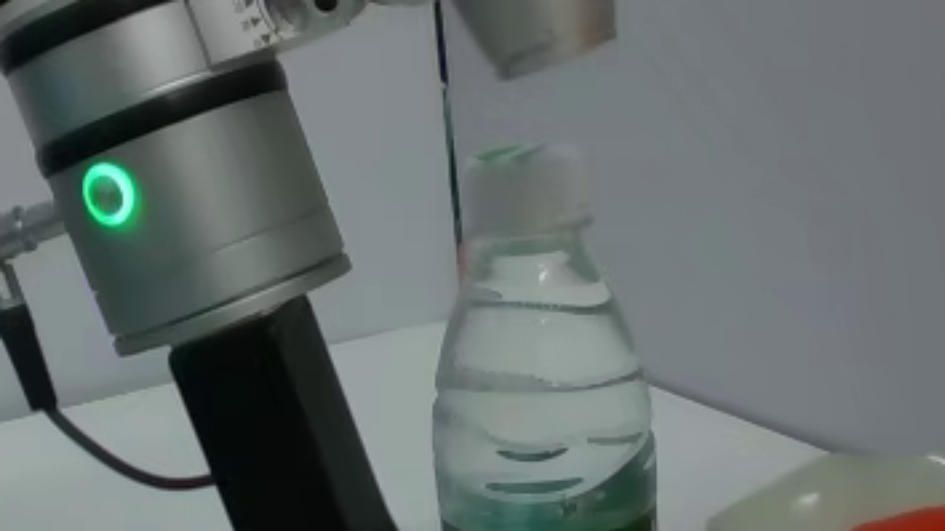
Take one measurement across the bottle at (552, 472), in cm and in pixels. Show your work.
Real size: about 5.8 cm
Endpoints: (439, 478), (655, 468)
Size in pixels = sqrt((655 - 439)^2 + (478 - 468)^2) = 216 px
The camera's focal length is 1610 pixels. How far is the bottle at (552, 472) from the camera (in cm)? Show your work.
Depth = focal length * real size / size in pixels = 1610 * 5.8 / 216 = 43.2 cm
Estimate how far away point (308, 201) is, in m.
0.338
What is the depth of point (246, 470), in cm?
34.5
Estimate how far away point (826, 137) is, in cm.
64.0
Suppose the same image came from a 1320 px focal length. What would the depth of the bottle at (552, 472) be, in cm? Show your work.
Depth = focal length * real size / size in pixels = 1320 * 5.8 / 216 = 35.4 cm
